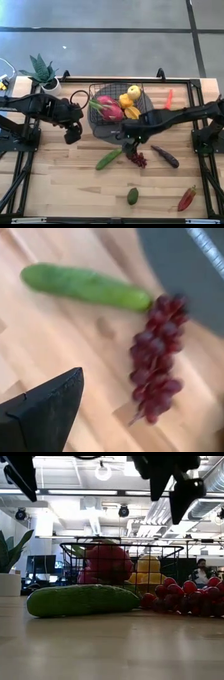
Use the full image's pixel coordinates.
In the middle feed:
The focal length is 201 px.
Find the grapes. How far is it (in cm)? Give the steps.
Position in the image: (155, 365)
Edge pixels: (151, 424), (162, 295)
Size in the image = √((162 - 151)² + (424 - 295)²) = 129 px
Real size ≈ 15.7 cm
Depth = focal length × real size / size in the image = 201 × 15.7 / 129 = 24.5 cm
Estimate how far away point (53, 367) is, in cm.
29.4
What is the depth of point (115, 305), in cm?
25.6
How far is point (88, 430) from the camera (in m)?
0.302
